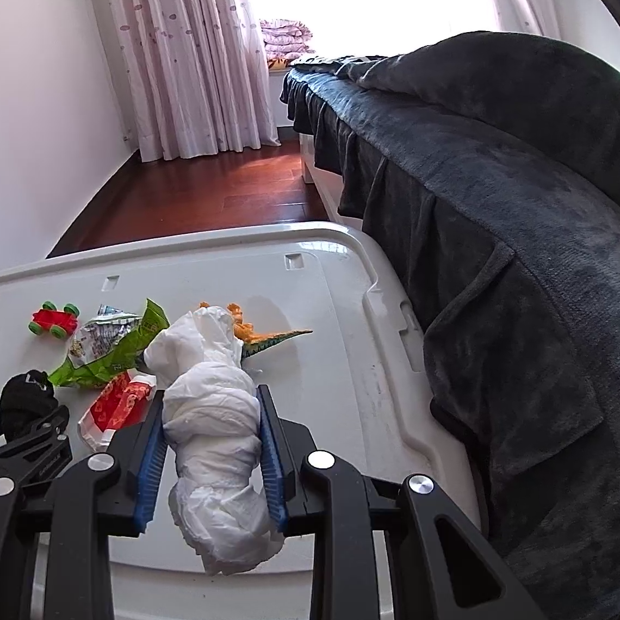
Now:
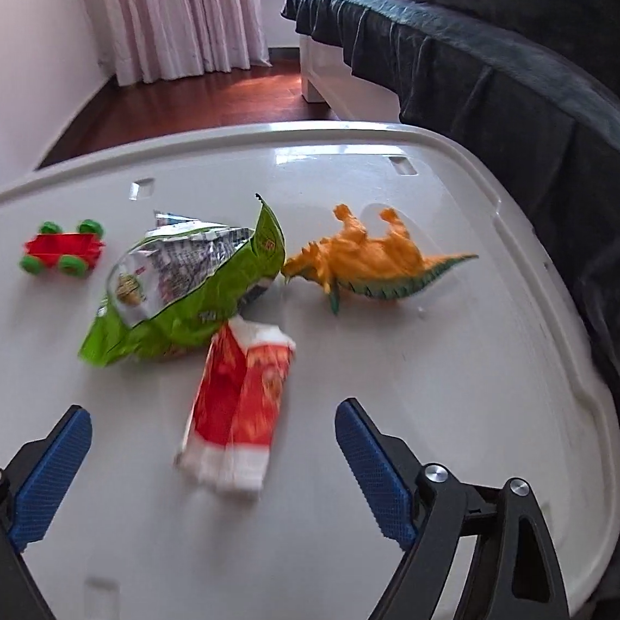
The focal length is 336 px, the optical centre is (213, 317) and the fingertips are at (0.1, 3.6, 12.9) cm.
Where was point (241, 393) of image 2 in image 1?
[117, 406]
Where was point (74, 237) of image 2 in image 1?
[61, 314]
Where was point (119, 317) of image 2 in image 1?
[70, 362]
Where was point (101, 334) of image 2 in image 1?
[62, 370]
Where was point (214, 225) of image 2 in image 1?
[129, 315]
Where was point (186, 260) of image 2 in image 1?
[107, 335]
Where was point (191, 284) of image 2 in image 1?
[109, 348]
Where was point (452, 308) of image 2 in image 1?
[283, 369]
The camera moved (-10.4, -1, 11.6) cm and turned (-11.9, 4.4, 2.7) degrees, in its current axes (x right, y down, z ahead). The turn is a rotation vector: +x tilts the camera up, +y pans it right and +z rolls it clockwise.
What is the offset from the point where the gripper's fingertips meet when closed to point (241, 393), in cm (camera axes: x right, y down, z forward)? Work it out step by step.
Match in image 1: (117, 406)
Lens distortion: small
With the camera's turn undone = (117, 406) rotated by (11.9, -4.4, -2.7) degrees = (95, 340)
Disparity in x = 95 - 241 = -146 px
Pixels from centre = 95 - 213 = -118 px
Depth = (focal length · move right - pixels from centre · move ahead) / disparity = (336 · (-10.4) - (-118) · 11.6) / (-146) = (-3494.4 - (-1368.8)) / (-146) = -2125.6 / (-146) = 14.6 cm
Right of the camera = (x - centre x) · depth / focal length = (241 - 213) · 14.6 / 336 = 1.2 cm
Down from the camera = (y - centre y) · depth / focal length = (393 - 317) · 14.6 / 336 = 3.3 cm
From the fingertips = (right, down, depth) - fingertips = (1.2, 3.3, 14.6) - (0.1, 3.6, 12.9) = (1.1, -0.3, 1.7) cm
If I closed now, would that point be between the fingertips? no
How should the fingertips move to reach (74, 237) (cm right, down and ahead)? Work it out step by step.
Match in image 1: (61, 314)
Lens distortion: too large to triangulate
Depth by eye ≈ 21.8 cm
Right of the camera ≈ -9.9 cm
Down from the camera ≈ -5.7 cm
From the fingertips = (right, down, depth) - fingertips = (-9.9, -5.7, 21.8) - (0.1, 3.6, 12.9) = (-10.0, -9.3, 8.9) cm
If I closed now, would that point be between the fingertips? no
